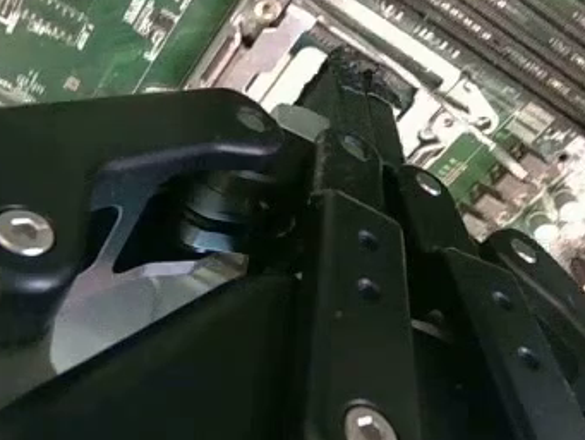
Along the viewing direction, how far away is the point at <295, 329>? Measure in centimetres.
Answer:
8.0 centimetres
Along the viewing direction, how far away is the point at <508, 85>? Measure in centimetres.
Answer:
21.0 centimetres
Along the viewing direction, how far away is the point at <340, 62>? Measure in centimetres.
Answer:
15.5 centimetres
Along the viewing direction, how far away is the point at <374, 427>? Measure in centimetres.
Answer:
6.7 centimetres
